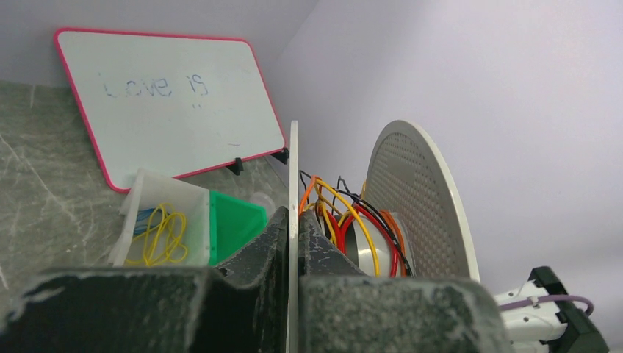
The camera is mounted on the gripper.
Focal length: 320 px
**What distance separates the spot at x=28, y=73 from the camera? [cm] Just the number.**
55.3

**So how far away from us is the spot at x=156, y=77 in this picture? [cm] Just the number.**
62.8

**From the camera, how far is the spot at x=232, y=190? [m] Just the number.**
0.732

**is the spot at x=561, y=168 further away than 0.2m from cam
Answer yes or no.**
yes

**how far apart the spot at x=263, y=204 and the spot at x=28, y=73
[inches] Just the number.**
19.0

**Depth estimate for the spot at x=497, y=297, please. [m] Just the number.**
0.443

